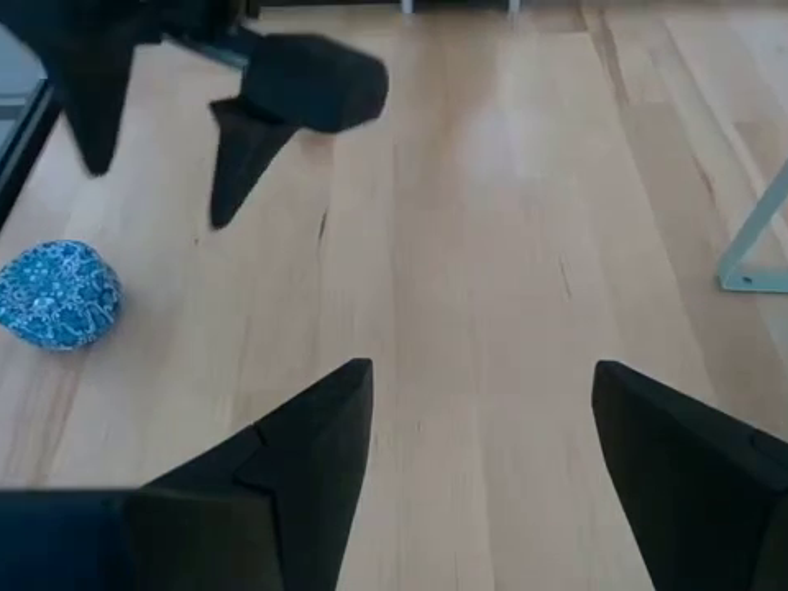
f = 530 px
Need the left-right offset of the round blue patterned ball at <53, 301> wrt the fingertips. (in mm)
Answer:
228 mm to the left, approximately.
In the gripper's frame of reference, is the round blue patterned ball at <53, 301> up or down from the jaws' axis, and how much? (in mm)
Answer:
The gripper should go 53 mm down.
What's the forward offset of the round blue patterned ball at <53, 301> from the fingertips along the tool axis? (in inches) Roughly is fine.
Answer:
I'd say 7 in.
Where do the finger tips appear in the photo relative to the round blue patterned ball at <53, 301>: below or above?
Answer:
The finger tips appear below the round blue patterned ball at <53, 301> in the photo.
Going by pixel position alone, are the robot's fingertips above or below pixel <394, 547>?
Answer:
The robot's fingertips appear above pixel <394, 547> in the camera image.
